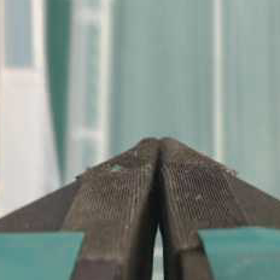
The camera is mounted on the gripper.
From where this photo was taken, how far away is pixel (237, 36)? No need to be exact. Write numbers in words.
sixteen inches
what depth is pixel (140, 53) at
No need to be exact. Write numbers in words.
sixteen inches
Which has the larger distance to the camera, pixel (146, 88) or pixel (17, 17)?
pixel (146, 88)
